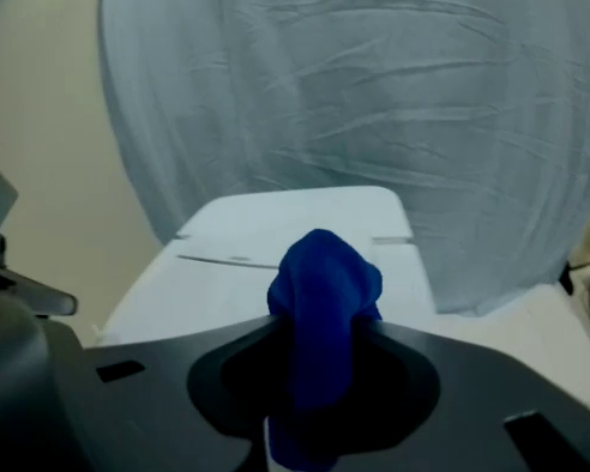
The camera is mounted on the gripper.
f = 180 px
The cloth near 323,294 lies at roughly 9.0 centimetres from the camera.
Of the lid near 230,265 and the point at 344,254, the camera is closer to the point at 344,254.
The depth of the point at 302,132 is 36.9 centimetres.
